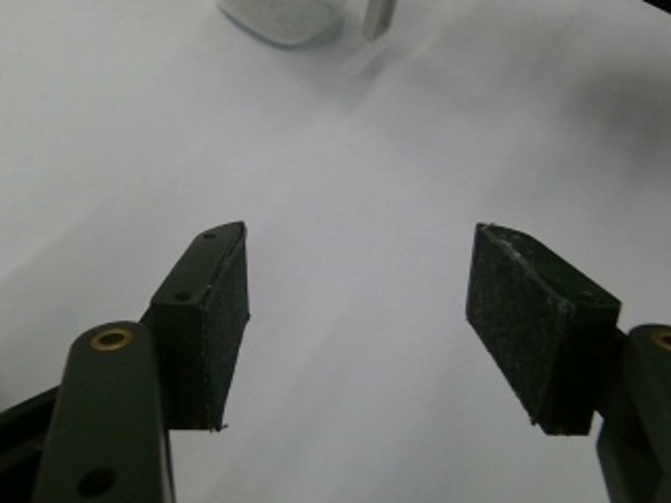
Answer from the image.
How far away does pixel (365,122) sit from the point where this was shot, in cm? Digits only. 26.4
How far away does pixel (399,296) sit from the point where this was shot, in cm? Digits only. 21.5
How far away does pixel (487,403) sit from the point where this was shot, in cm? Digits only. 19.9
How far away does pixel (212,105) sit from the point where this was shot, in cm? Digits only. 24.7
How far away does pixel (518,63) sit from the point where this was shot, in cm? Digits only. 31.7
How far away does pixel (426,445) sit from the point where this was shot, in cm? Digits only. 18.5
